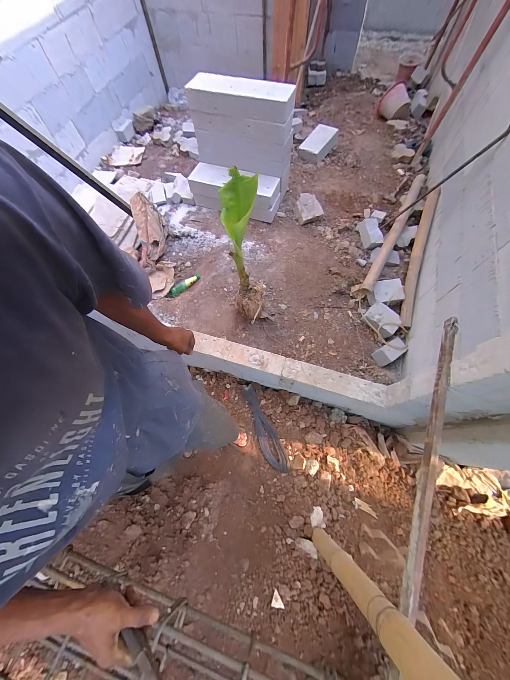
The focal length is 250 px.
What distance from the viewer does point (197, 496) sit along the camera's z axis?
0.972 m

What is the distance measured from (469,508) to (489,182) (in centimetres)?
142.2

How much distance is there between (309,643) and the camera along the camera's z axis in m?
0.769

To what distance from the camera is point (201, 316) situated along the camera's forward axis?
4.849ft

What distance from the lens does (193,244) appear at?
5.425ft

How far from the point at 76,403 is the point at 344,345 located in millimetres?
1431

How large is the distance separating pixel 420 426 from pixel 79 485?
48.53 inches

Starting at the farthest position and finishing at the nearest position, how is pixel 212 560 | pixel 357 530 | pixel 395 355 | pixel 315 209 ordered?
pixel 315 209 > pixel 395 355 > pixel 357 530 > pixel 212 560

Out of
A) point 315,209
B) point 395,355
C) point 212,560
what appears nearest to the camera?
point 212,560

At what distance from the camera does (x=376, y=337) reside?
4.950 ft

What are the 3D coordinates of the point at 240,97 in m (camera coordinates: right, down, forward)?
(-0.072, -1.247, 1.243)

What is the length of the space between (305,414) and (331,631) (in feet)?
2.349

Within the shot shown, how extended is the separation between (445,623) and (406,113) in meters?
3.039

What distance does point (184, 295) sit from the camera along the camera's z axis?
1545 millimetres

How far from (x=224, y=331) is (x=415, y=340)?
43.76 inches

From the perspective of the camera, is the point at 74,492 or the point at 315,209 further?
the point at 315,209

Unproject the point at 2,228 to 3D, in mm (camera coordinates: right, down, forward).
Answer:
(-139, -62, 136)

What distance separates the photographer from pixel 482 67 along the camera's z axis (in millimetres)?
1381

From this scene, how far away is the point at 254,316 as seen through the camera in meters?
1.335

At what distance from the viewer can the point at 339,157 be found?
1.869 meters

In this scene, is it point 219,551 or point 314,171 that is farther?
point 314,171

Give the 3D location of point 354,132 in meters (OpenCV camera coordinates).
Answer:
(0.855, -1.772, 2.060)
